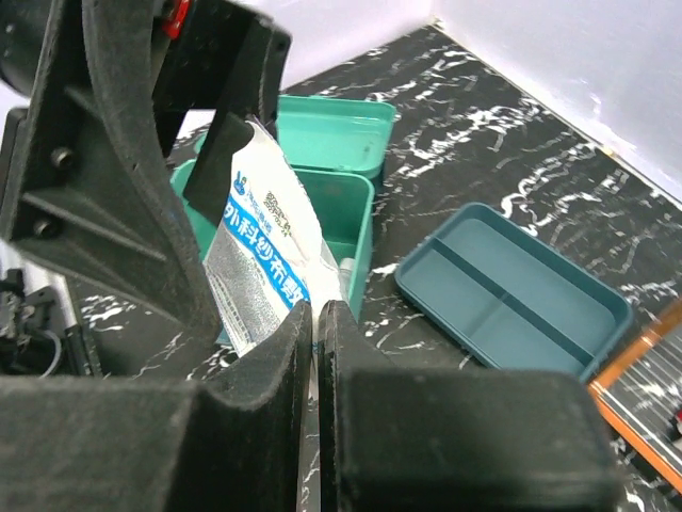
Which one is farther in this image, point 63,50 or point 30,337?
point 30,337

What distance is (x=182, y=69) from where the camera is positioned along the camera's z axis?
16.9 centimetres

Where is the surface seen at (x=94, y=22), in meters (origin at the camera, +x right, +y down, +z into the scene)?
(-0.065, -0.062, 0.108)

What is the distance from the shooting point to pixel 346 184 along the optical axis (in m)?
0.43

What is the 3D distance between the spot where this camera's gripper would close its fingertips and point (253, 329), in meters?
0.03

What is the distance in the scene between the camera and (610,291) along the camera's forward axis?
0.44m

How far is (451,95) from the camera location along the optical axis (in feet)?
2.17

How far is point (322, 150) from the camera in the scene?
517mm

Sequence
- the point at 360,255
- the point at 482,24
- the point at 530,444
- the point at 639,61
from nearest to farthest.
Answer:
the point at 530,444, the point at 360,255, the point at 639,61, the point at 482,24

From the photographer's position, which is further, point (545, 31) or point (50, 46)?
point (545, 31)

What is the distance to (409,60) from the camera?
715 mm

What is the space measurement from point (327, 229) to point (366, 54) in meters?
0.39

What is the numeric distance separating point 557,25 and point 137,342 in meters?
0.69

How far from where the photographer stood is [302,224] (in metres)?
0.14

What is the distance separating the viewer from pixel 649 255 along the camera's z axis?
19.28 inches

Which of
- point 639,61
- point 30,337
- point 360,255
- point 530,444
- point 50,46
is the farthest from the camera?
point 639,61

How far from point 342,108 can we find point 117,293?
45.4 centimetres

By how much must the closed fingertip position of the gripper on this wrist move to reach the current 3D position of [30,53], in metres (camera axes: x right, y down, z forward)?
(-0.104, -0.091, 0.000)

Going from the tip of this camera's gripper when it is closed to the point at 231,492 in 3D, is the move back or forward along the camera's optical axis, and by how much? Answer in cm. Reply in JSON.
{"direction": "back", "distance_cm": 10.1}

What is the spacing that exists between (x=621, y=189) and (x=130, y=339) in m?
0.64

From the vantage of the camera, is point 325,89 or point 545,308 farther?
point 325,89

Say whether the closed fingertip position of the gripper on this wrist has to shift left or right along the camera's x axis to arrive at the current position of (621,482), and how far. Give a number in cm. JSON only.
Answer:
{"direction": "right", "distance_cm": 2.8}

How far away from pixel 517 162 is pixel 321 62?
37.7 cm

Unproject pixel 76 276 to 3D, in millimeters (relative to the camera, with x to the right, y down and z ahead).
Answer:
(-97, 6, 152)

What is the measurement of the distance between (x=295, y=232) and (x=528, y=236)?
16.39 inches

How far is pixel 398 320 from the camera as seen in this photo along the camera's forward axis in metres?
0.47

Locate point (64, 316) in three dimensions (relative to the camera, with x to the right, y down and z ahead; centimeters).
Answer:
(-33.9, 6.9, 50.7)
